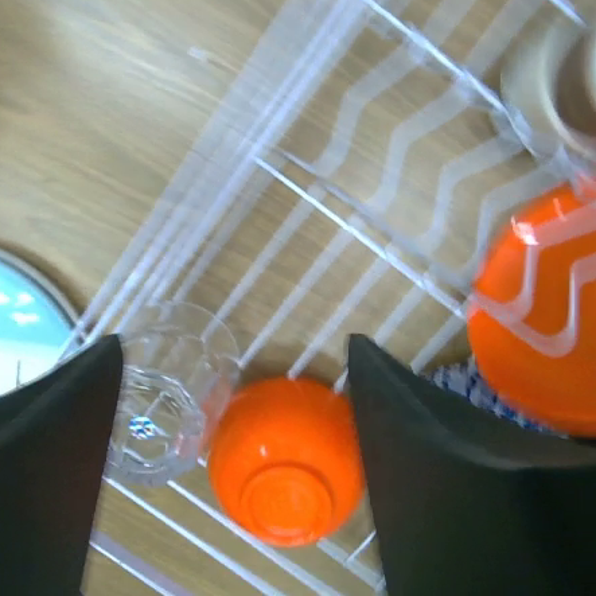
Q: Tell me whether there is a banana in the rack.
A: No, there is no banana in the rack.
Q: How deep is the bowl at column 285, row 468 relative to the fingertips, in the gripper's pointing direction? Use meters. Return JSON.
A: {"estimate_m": 0.030}
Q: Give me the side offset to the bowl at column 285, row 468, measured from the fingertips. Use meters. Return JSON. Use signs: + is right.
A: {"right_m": 0.024}
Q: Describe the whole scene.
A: A white wire dish rack stands on a wooden surface, seen from above. It holds an upside-down orange bowl, a clear glass and another rounded orange dish, with a pale, light-blue round item at the left edge. Two dark gripper fingers reach in from the bottom of the view.
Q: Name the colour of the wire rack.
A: White.
